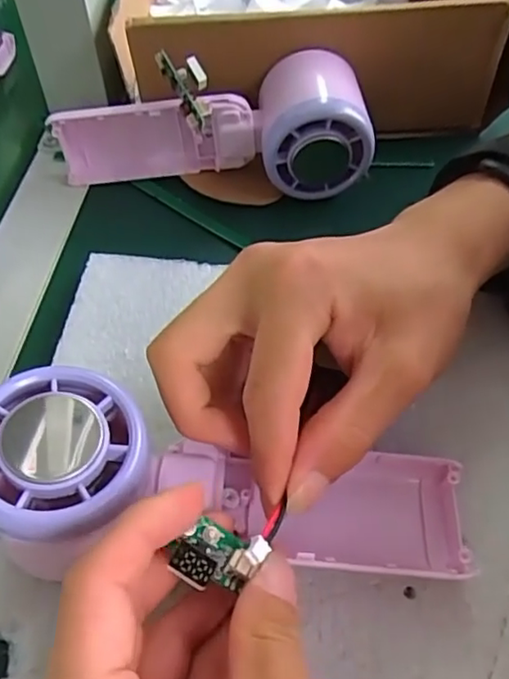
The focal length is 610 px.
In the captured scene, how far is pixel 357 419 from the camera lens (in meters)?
0.190

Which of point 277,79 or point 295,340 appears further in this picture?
point 277,79

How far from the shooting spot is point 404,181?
35.3 centimetres

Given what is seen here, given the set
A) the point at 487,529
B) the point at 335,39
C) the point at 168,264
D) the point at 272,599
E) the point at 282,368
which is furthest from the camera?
the point at 335,39

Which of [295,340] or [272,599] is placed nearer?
[272,599]

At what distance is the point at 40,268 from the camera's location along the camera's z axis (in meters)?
0.323

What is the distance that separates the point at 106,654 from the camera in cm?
13.1

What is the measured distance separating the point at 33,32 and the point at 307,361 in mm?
278

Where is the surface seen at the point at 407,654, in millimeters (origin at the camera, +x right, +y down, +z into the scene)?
(50, 104, 196)

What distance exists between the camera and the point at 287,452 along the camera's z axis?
0.612 ft

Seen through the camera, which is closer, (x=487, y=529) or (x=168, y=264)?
(x=487, y=529)

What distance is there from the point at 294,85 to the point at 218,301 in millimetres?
185

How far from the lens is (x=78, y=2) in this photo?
333 mm

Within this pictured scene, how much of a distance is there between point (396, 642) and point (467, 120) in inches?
11.57

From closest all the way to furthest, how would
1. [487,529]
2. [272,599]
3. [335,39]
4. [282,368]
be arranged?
[272,599], [282,368], [487,529], [335,39]

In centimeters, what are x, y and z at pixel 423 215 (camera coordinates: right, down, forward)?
(6.5, -4.7, 24.3)

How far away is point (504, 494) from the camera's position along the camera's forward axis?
0.228m

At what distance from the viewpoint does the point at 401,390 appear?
193 mm

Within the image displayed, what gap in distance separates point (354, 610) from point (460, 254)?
130 millimetres

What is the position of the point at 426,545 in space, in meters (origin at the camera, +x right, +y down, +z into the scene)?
(0.062, 0.075, 0.219)

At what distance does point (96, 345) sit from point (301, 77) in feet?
0.590

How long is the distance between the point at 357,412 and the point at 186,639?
0.085m

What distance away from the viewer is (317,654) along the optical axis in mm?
194
